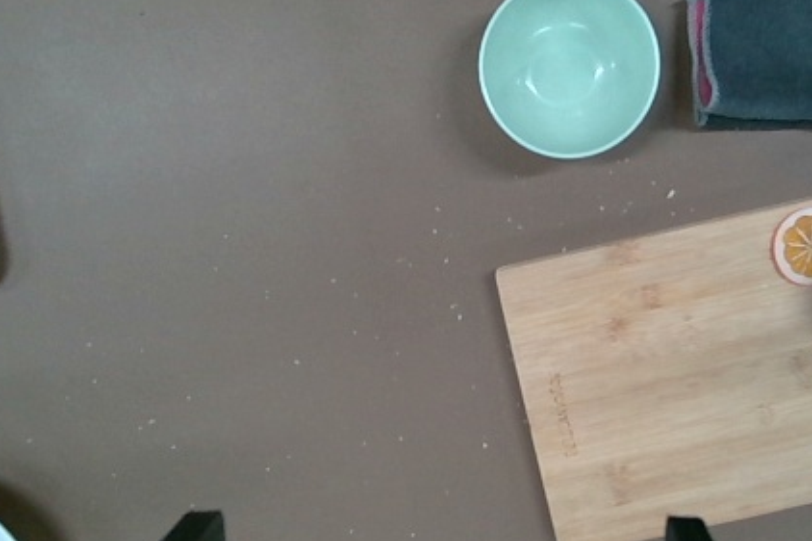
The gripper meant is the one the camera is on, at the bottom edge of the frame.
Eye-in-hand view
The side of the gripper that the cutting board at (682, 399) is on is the right.
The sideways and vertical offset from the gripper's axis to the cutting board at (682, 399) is 6.0 inches right and 3.6 inches down.
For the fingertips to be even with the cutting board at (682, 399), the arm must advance 15.7 inches.
